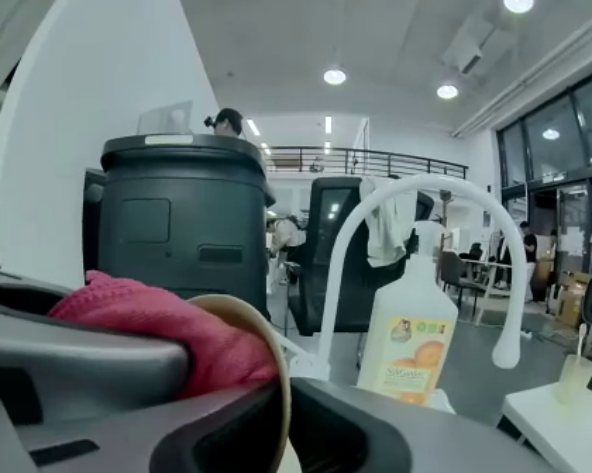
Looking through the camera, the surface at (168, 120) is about 1620mm away.
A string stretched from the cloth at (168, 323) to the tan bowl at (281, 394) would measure 62mm.
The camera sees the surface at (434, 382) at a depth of 201mm.
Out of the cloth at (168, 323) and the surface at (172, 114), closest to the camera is the cloth at (168, 323).
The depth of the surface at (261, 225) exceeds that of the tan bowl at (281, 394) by 588mm.
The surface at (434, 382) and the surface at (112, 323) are 318mm apart.
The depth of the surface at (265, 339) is 104mm.
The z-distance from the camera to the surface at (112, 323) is 59mm.
